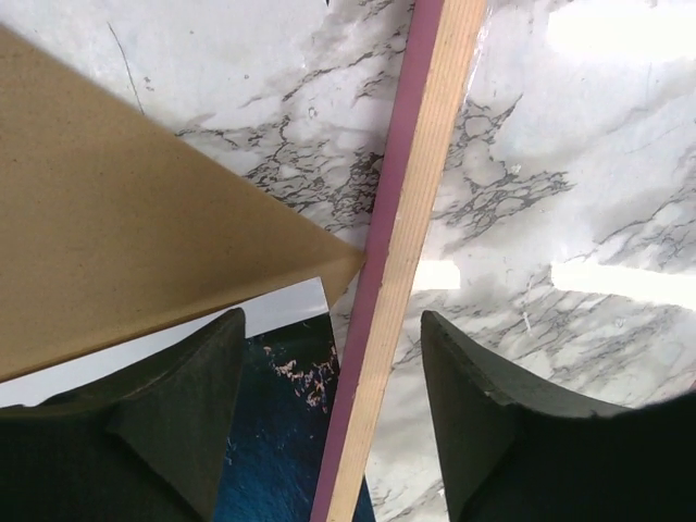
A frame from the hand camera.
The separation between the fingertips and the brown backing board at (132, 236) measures 7.6 cm.
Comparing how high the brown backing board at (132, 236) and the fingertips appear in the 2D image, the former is higher.
